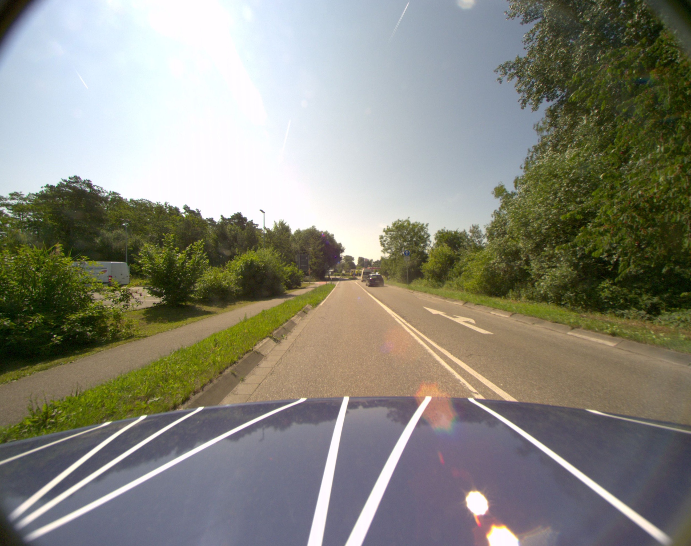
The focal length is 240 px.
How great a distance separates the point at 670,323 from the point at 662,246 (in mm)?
3074

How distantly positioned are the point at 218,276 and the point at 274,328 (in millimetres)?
10056

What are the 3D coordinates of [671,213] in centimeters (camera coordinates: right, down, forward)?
(680, -131, 509)

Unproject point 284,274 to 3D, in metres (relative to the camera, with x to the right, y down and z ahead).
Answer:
(-5.37, -0.08, 21.04)

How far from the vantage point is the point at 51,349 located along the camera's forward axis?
5.63 meters

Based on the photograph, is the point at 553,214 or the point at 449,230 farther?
the point at 449,230

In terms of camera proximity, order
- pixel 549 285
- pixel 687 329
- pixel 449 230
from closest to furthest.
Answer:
pixel 687 329 < pixel 549 285 < pixel 449 230

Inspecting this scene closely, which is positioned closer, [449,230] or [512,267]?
[512,267]

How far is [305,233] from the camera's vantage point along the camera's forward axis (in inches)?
2545

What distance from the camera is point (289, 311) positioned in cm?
984

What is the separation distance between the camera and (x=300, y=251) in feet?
207

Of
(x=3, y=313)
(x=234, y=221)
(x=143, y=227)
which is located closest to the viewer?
(x=3, y=313)

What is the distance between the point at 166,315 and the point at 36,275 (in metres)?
5.05

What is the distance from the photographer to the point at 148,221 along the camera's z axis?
2298 inches

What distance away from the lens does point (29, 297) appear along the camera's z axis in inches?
241

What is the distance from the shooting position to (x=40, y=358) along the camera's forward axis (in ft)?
18.1

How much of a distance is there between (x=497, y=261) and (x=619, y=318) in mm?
6420

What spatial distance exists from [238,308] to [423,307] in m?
9.97

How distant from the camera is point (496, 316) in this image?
335 inches

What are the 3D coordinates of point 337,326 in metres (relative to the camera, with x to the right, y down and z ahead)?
(-0.30, 1.59, 7.53)

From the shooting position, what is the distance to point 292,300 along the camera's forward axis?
54.6 ft

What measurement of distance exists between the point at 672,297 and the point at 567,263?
2.69 meters

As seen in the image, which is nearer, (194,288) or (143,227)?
(194,288)
